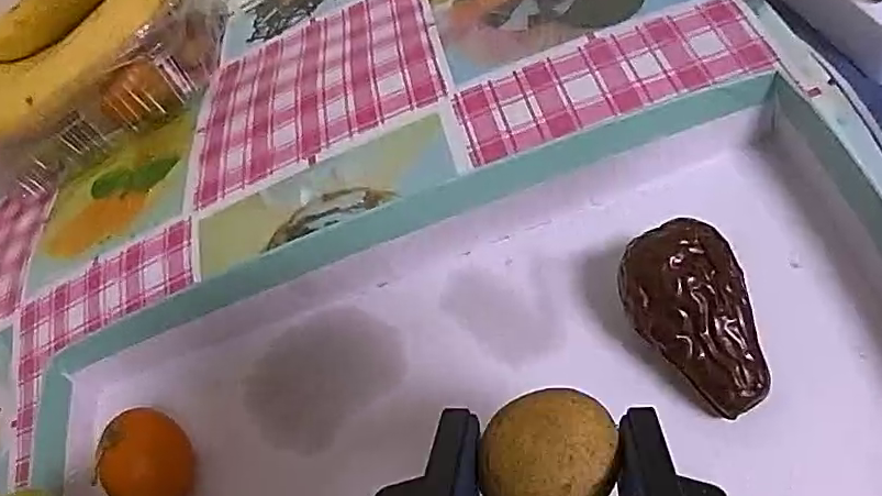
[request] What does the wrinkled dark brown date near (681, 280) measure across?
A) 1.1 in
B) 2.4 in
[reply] A
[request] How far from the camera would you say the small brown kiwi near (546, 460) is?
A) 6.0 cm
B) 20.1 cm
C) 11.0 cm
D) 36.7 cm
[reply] C
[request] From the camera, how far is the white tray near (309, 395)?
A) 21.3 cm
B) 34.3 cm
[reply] A
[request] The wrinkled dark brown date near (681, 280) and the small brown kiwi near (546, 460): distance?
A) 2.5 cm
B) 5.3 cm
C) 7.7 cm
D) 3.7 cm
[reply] C
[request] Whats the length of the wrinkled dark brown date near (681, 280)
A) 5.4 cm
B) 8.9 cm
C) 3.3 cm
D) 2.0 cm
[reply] A
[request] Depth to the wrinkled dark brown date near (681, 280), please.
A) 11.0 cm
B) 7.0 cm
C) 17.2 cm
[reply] C
